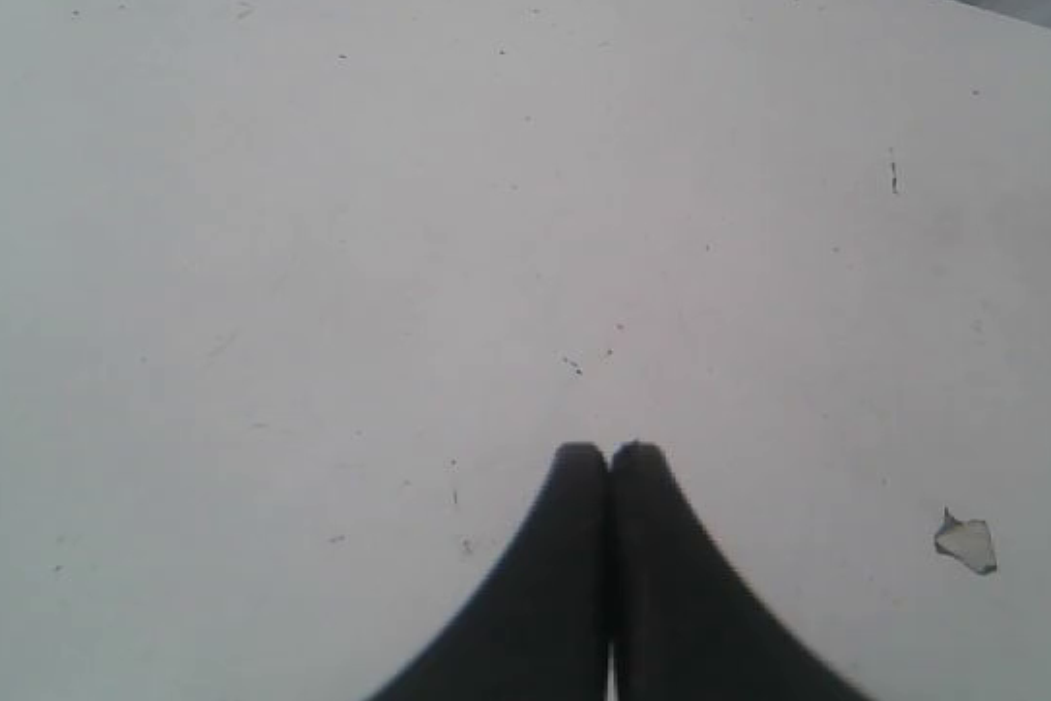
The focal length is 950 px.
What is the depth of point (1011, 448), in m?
0.34
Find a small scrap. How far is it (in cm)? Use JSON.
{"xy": [966, 543], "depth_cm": 30.1}
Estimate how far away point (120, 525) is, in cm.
24.2
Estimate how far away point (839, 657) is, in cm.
26.1
